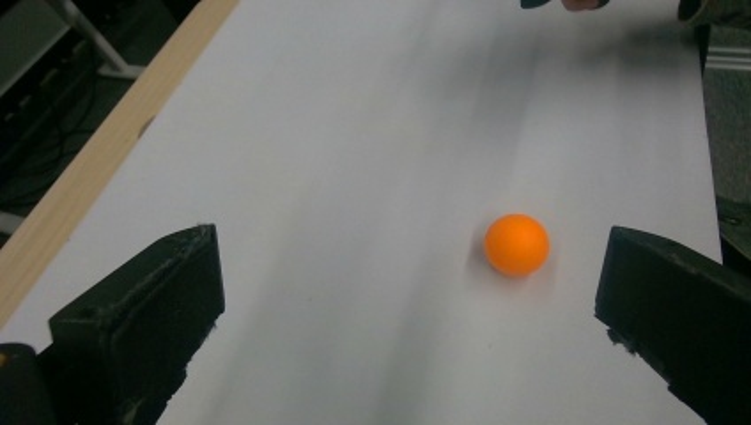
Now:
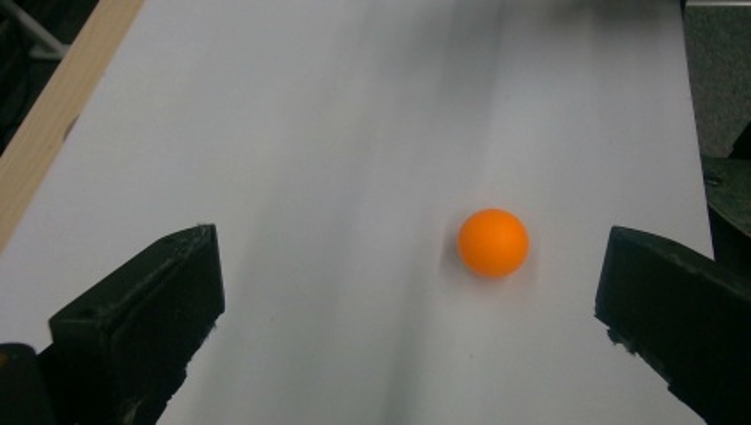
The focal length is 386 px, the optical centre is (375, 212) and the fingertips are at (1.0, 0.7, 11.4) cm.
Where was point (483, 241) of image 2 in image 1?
[508, 242]
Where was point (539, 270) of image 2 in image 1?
[558, 271]
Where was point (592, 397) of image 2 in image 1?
[600, 393]
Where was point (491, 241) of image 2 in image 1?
[514, 243]
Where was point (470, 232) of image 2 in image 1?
[496, 234]
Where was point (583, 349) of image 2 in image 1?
[593, 349]
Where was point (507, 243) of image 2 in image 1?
[529, 245]
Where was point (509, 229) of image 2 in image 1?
[531, 232]
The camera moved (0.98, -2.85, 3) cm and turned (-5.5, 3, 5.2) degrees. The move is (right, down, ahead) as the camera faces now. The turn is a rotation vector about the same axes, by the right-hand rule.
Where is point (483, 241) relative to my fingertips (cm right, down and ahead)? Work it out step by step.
Same point in image 1: (508, 242)
Lens distortion: small
With the camera's turn undone = (508, 242) rotated by (5.5, -3, -5.2) degrees = (486, 194)
Disparity in y = 194 - 241 = -47 px
Pixels from centre = 194 - 212 = -18 px
Depth = (focal length * move down - pixels from centre * move ahead) / disparity = (386 * (-2.85) - (-18) * 3) / (-47) = (-1100.1 - (-54)) / (-47) = -1046.1 / (-47) = 22.3 cm
Right of the camera = (x - centre x) * depth / focal length = (483 - 375) * 22.3 / 386 = 6.2 cm
Down from the camera = (y - centre y) * depth / focal length = (241 - 212) * 22.3 / 386 = 1.7 cm
Offset = (right, down, depth) - fingertips = (6.2, 1.7, 22.3) - (1.0, 0.7, 11.4) = (5.2, 1.0, 10.9) cm
Between the fingers? no
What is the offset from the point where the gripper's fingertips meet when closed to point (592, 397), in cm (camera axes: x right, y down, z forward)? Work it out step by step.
Same point in image 1: (600, 393)
Lens distortion: small
With the camera's turn undone = (600, 393) rotated by (5.5, -3, -5.2) degrees = (579, 327)
Disparity in y = 327 - 397 = -70 px
Pixels from centre = 327 - 212 = 115 px
Depth = (focal length * move down - pixels from centre * move ahead) / disparity = (386 * (-2.85) - 115 * 3) / (-70) = (-1100.1 - 345) / (-70) = -1445.1 / (-70) = 20.6 cm
Right of the camera: about 11.7 cm
Down from the camera: about 10.0 cm
Offset = (right, down, depth) - fingertips = (11.7, 10.0, 20.6) - (1.0, 0.7, 11.4) = (10.7, 9.3, 9.2) cm
Between the fingers? no
